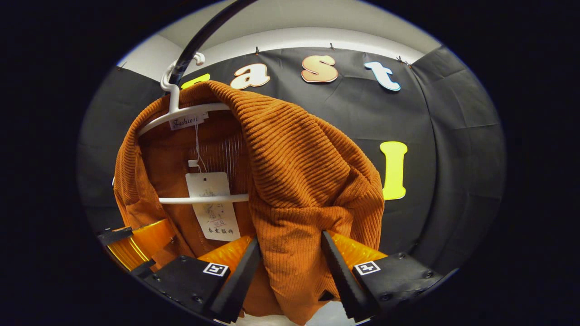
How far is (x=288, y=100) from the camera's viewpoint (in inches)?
24.13

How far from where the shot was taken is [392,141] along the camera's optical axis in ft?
1.77

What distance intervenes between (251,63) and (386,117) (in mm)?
851

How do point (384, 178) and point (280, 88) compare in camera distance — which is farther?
point (280, 88)

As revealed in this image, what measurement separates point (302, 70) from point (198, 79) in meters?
0.73

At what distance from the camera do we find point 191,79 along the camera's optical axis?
0.68 metres

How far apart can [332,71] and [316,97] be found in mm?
239

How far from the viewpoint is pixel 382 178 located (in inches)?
21.11

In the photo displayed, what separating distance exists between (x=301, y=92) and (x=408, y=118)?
23.38 inches

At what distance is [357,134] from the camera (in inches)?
22.22

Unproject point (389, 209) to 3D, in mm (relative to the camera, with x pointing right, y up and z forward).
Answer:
(451, -224, 520)

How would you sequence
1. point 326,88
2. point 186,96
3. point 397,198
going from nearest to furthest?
1. point 186,96
2. point 397,198
3. point 326,88

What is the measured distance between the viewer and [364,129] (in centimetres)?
56.2

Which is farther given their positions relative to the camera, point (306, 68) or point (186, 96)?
point (306, 68)

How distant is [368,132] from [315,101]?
0.29 meters

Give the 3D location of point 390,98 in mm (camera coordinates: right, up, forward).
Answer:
(535, 415, 550)

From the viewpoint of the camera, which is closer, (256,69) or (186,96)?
(186,96)

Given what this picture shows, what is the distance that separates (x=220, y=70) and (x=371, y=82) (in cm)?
93.4

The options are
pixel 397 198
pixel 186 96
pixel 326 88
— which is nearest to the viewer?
pixel 186 96

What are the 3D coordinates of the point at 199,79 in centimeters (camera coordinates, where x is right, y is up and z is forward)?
(-63.7, 68.9, 66.7)

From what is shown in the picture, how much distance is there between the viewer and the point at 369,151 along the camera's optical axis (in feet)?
1.81

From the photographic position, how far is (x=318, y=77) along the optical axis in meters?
0.60

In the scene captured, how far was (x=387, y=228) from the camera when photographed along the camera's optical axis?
51.3 cm
